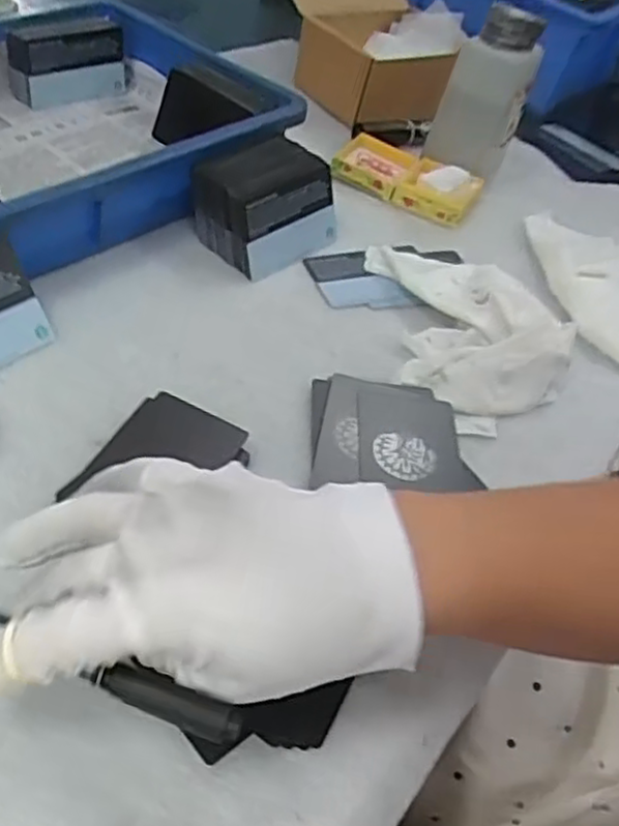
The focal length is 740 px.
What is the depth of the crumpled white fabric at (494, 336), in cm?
46.4
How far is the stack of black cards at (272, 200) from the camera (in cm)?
50.2
